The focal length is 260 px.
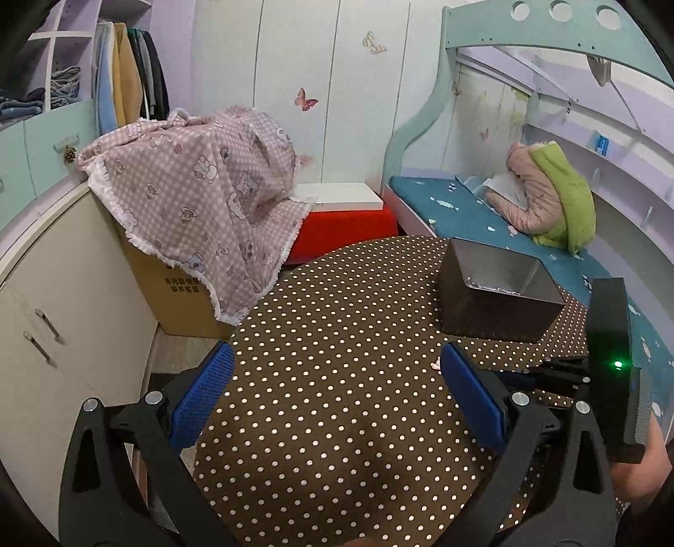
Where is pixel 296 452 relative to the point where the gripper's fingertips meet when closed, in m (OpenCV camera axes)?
(-0.029, 0.099, 0.024)

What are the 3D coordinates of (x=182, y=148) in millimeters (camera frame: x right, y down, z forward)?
(-404, -322, 534)

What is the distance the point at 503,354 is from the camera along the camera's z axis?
0.232 meters

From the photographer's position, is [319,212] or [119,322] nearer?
[119,322]

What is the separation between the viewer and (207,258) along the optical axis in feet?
2.394

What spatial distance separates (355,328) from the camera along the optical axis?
25.5cm

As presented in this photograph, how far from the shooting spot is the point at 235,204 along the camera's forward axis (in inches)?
27.08

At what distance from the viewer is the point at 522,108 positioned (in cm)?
127.4

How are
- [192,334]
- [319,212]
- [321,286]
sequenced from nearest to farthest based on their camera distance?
1. [321,286]
2. [192,334]
3. [319,212]

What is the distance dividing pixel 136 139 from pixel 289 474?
0.976 metres

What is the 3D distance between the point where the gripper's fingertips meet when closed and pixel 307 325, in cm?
13.0

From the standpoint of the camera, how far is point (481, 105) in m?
1.260

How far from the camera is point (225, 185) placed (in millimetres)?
641

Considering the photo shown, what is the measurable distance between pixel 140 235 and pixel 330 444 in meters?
0.811

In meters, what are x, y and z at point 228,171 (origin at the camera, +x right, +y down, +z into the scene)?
(-0.325, -0.297, 0.684)

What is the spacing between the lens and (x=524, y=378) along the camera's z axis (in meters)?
0.164

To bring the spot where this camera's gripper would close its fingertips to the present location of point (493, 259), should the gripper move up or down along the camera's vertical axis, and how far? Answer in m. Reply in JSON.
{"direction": "up", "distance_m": 0.050}

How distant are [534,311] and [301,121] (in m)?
1.370

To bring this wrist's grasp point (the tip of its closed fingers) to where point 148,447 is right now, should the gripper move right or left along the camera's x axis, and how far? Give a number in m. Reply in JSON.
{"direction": "left", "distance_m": 0.048}

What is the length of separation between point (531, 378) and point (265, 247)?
3.112ft

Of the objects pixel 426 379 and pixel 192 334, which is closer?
pixel 426 379

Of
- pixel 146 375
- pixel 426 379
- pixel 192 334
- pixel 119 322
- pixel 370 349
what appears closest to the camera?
pixel 426 379

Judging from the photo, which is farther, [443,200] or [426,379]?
[443,200]

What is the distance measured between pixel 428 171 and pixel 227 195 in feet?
4.367

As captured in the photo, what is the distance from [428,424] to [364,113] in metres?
1.465

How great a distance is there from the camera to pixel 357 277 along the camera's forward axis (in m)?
0.320

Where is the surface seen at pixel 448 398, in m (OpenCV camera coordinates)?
(0.099, 0.113, 0.195)
